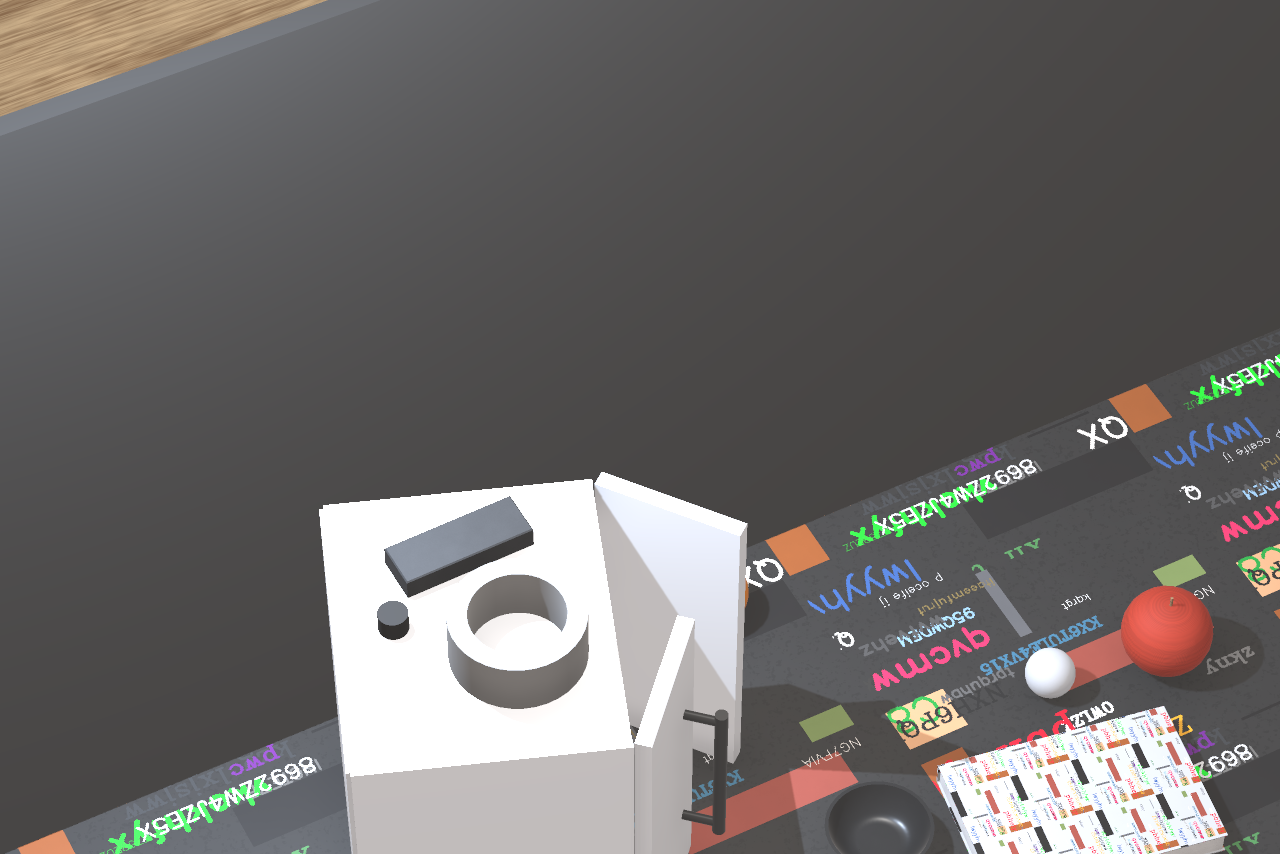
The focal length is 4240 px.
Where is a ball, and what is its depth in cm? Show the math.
Location: (1050, 672)
Opposite edges: (1025, 673), (1075, 673)
Apparent size = 1075 - 1025 = 50 px
Physical size ≈ 4.2 cm
Depth = focal length · physical size / apparent size = 4240 · 4.2 / 50 = 356.2 cm
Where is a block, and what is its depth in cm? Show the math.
Location: (458, 546)
Opposite edges: (392, 574), (525, 518)
Apparent size = √((525 - 392)² + (574 - 518)²) = 144 px
Physical size ≈ 11.4 cm
Depth = focal length · physical size / apparent size = 4240 · 11.4 / 144 = 335.7 cm
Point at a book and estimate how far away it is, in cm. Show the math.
Location: (1085, 793)
Opposite edges: (963, 839), (1198, 777)
Apparent size = √((1198 - 963)² + (839 - 777)²) = 243 px
Physical size ≈ 20.7 cm
Depth = focal length · physical size / apparent size = 4240 · 20.7 / 243 = 361.2 cm
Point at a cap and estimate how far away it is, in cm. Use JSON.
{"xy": [393, 620], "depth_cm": 323.4}
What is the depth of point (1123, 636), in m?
3.587
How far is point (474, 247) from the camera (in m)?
3.761
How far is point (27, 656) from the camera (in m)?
3.865
